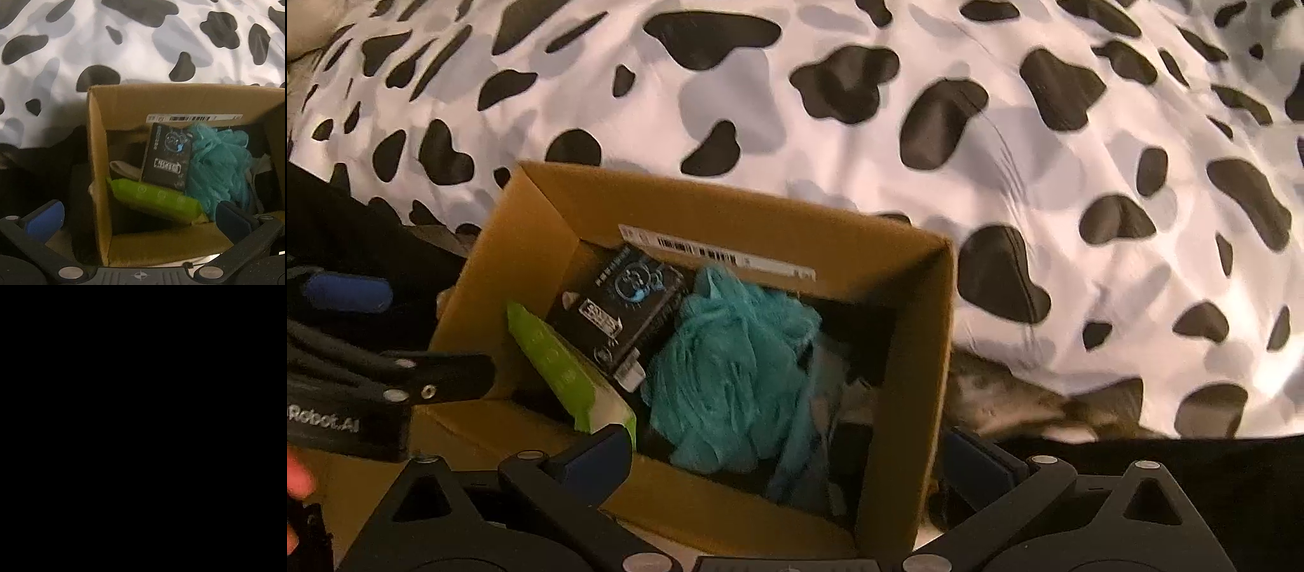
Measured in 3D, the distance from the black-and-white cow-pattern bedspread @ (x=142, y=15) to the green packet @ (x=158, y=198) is 9 inches.
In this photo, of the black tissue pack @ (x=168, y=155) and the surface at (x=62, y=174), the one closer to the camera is the black tissue pack @ (x=168, y=155).
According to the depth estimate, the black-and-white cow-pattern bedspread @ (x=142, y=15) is 11 inches from the camera.
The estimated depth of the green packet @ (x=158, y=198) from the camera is 9 inches.
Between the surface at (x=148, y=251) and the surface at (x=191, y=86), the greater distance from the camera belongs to the surface at (x=191, y=86).
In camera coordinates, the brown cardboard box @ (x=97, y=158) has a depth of 8 inches.
